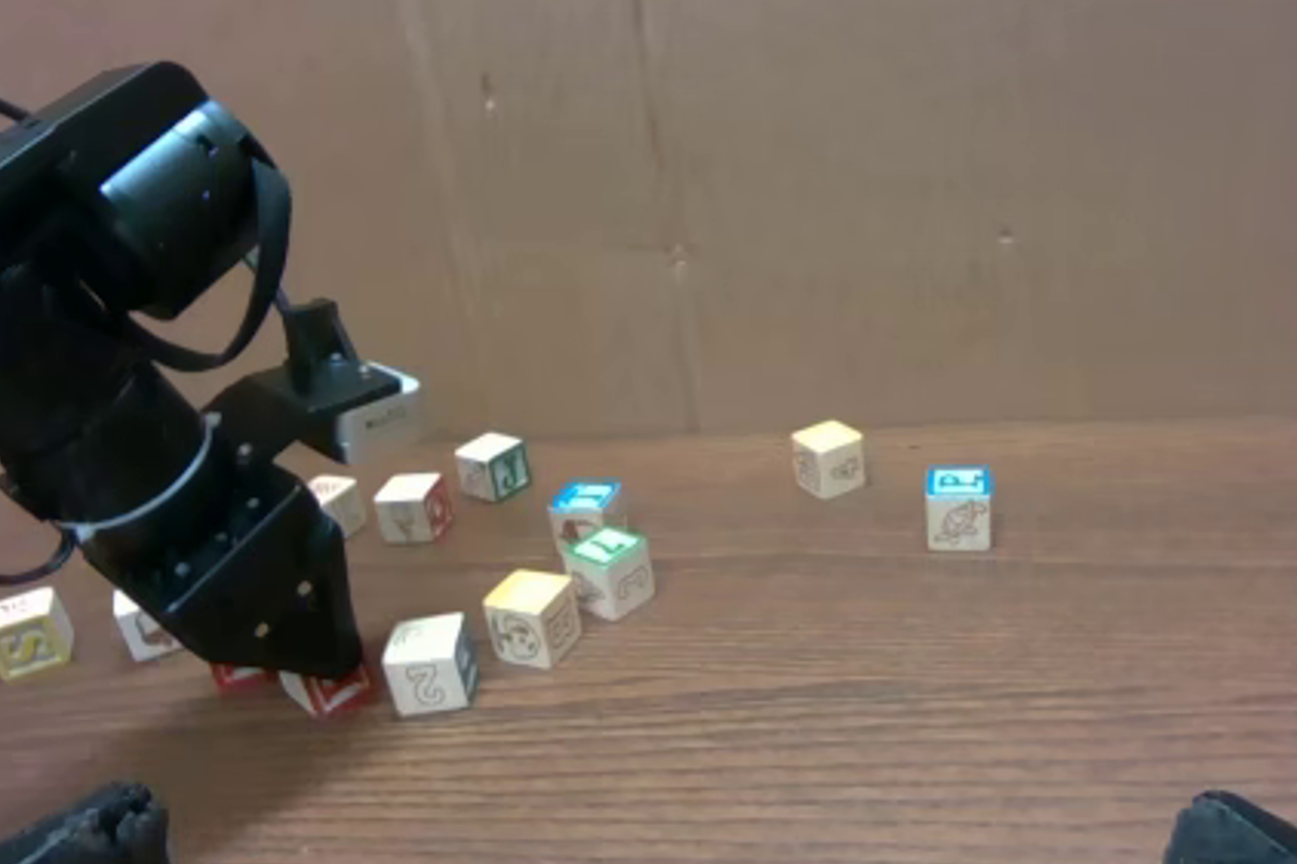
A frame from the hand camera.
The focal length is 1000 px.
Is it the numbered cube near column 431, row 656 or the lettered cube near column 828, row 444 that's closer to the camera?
Should be the numbered cube.
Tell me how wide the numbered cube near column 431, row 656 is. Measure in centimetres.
3.5 cm or so.
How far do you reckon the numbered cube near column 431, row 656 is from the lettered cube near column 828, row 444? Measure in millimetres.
240 mm
